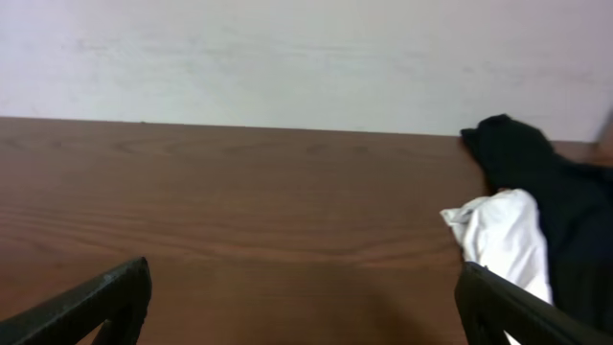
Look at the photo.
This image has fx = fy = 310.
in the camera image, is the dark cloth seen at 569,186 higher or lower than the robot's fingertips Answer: Higher.
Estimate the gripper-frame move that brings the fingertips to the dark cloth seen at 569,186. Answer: 32.6 centimeters to the right, then 10.3 centimeters down, then 26.8 centimeters forward.
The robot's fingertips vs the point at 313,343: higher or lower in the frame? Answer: Higher.
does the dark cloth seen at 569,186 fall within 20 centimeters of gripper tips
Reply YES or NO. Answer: NO.
